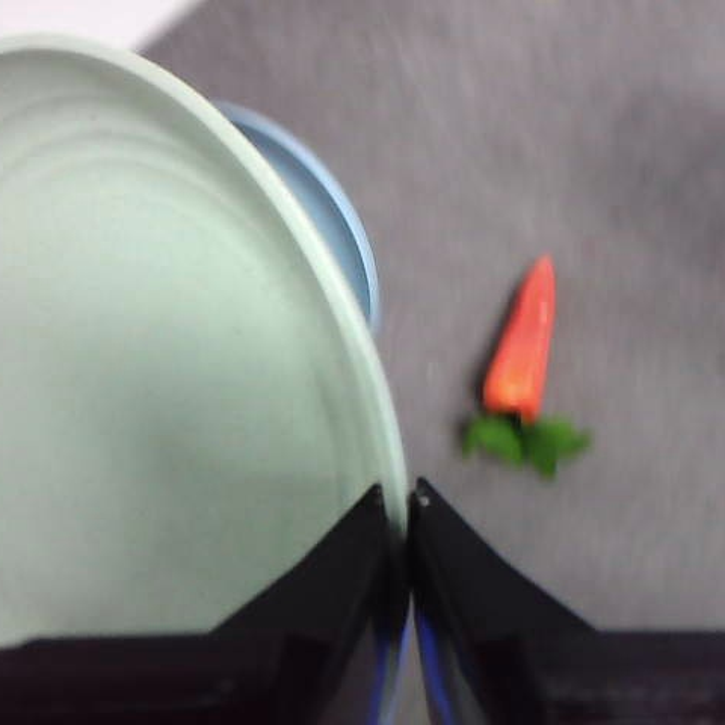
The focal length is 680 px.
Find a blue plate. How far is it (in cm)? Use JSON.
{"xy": [310, 182], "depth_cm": 38.2}
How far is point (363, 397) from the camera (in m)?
0.139
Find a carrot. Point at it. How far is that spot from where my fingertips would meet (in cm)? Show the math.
Where the fingertips would meet: at (400, 502), depth ~ 13.3 cm
Carrot: at (515, 378), depth ~ 47.0 cm
Forward = object depth - fingertip depth = 47.0 - 13.3 = 33.7 cm
Right of the fingertips ~ 7.9 cm
Down from the fingertips ~ -1.7 cm
Distance = sqrt(forward**2 + right**2 + down**2) = sqrt(33.7**2 + 7.9**2 + (-1.7)**2) = 34.7 cm
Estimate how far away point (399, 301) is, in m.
0.548
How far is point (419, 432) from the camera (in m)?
0.492
